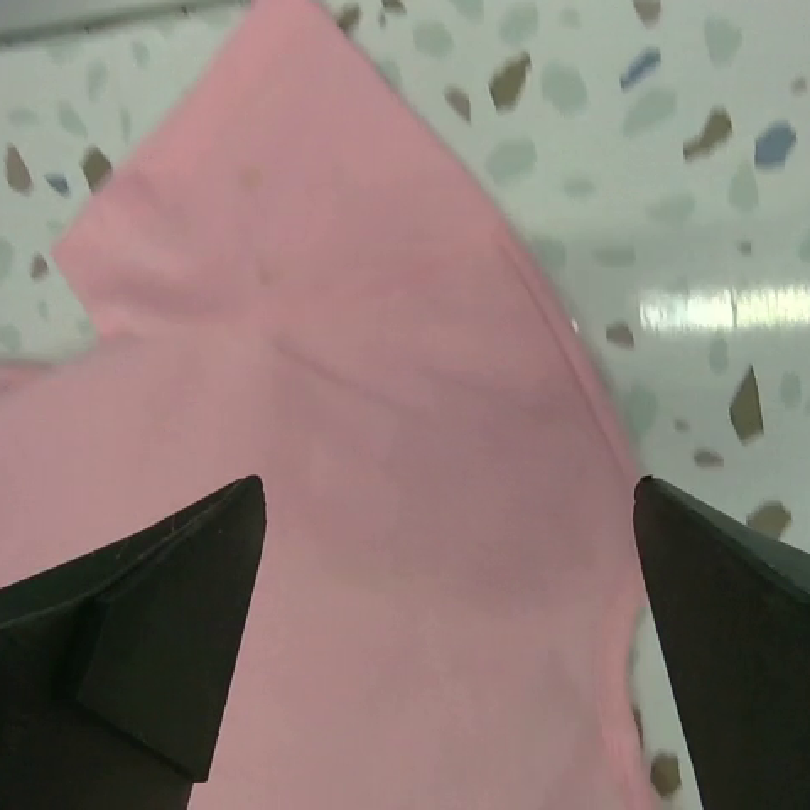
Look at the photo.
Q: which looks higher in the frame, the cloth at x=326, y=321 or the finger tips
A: the cloth at x=326, y=321
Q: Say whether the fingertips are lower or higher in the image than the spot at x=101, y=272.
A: lower
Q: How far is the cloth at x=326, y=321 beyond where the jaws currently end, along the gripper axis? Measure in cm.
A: 12.0 centimeters
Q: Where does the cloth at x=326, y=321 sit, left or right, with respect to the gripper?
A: left
